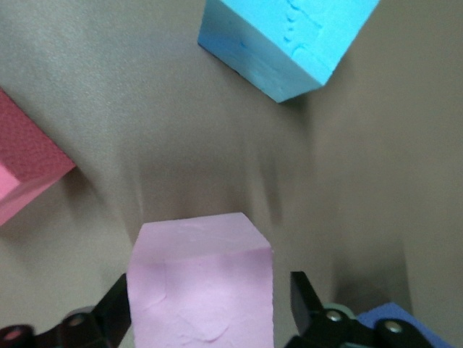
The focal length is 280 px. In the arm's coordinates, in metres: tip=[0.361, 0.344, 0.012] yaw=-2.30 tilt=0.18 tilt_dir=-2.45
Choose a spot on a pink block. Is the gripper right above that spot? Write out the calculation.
Pink block: pixel (200, 280)
Where the gripper would land: (214, 277)
Error right in the picture ≈ -0.010 m
Error up in the picture ≈ 0.022 m
Picture right, in the arm's axes = (cos(yaw), sin(yaw)) = (cos(-2.30), sin(-2.30)) = (-0.666, -0.746)
Picture up, in the arm's axes = (-sin(yaw), cos(yaw)) = (0.746, -0.666)
Move = error right × picture right + error up × picture up = -0.010 × (-0.666, -0.746) + 0.022 × (0.746, -0.666) = (0.023, -0.007) m
Goal = tip + move = (0.361, 0.344) + (0.023, -0.007) = (0.384, 0.337) m
Distance to move = √(0.023² + (-0.007)²) = 0.024 m
Lined up (within 0.02 m)? 0.024 ≥ 0.02, so no
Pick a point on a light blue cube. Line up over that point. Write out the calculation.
Light blue cube: pixel (285, 45)
Where the gripper would land: (214, 277)
Error right in the picture ≈ 0.027 m
Error up in the picture ≈ 0.118 m
Picture right, in the arm's axes = (cos(yaw), sin(yaw)) = (cos(-2.30), sin(-2.30)) = (-0.666, -0.746)
Picture up, in the arm's axes = (-sin(yaw), cos(yaw)) = (0.746, -0.666)
Move = error right × picture right + error up × picture up = 0.027 × (-0.666, -0.746) + 0.118 × (0.746, -0.666) = (0.070, -0.099) m
Goal = tip + move = (0.361, 0.344) + (0.070, -0.099) = (0.431, 0.245) m
Distance to move = √(0.070² + (-0.099)²) = 0.121 m
Already lined up (within 0.02 m)? 0.121 ≥ 0.02, so no
